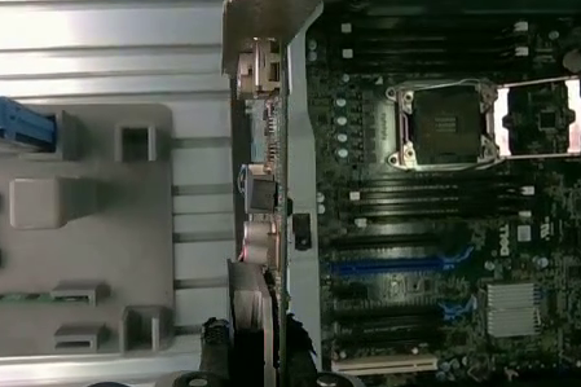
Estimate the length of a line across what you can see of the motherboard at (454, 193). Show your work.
Physical size: about 30.5 cm
Endpoints: (447, 379), (462, 17)
Apparent size = sqrt((462 - 447)^2 + (379 - 17)^2) = 362 px
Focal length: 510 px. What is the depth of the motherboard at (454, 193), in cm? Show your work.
Depth = focal length * physical size / apparent size = 510 * 30.5 / 362 = 43.0 cm
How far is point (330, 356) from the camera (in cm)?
42.1
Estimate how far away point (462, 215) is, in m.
0.43
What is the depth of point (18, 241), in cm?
42.2
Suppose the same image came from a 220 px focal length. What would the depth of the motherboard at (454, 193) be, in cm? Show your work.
Depth = focal length * physical size / apparent size = 220 * 30.5 / 362 = 18.5 cm
